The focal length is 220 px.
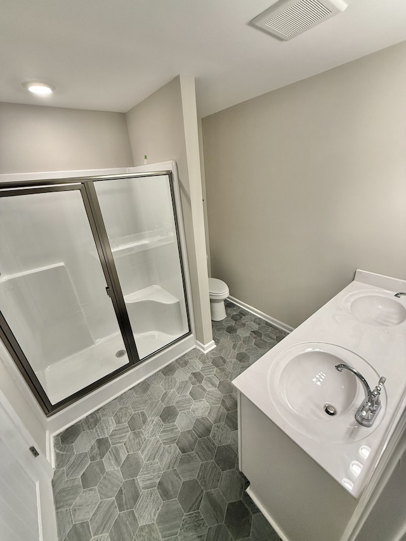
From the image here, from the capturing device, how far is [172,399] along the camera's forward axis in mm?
1849

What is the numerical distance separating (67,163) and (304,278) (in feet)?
7.98

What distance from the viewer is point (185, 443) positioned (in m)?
1.55

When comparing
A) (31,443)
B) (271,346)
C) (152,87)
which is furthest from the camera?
(271,346)

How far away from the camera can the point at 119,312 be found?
1.93 metres

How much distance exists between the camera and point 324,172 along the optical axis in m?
1.72

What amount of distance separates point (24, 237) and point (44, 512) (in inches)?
76.8

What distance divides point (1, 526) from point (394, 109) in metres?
2.68

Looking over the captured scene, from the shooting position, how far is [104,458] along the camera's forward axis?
150 centimetres

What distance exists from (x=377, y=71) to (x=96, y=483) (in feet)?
9.95

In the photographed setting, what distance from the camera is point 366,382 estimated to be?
902 mm

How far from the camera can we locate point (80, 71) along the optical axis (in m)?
1.26

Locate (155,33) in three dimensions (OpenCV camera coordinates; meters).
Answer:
(-0.21, -1.05, 0.99)

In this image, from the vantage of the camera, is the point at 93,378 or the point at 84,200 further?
the point at 93,378

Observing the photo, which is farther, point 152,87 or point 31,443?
point 152,87

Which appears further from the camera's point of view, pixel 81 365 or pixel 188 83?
pixel 81 365

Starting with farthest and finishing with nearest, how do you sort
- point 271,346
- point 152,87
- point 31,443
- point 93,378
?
point 271,346 → point 93,378 → point 152,87 → point 31,443

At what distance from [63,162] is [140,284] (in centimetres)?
141

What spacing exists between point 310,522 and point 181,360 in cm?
149

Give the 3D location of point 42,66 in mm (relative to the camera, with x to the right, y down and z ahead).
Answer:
(-843, -1075, 1177)

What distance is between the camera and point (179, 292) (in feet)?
7.52

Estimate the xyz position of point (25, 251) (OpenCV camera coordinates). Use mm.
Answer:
(-1624, -174, 2049)

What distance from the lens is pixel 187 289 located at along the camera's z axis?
2.17 metres
